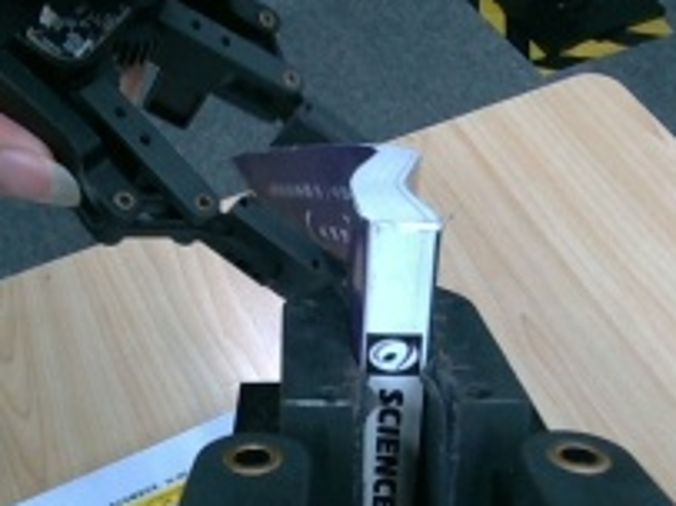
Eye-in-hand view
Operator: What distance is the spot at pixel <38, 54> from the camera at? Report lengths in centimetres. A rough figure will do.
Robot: about 19 cm
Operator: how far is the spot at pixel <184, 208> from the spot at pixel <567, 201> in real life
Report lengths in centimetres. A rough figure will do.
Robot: about 36 cm
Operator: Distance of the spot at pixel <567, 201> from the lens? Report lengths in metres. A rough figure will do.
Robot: about 0.49 m
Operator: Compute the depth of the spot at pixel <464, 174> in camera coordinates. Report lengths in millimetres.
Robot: about 502 mm
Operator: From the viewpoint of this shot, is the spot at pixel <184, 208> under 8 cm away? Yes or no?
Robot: no
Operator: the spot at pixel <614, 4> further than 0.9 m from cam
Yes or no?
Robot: yes
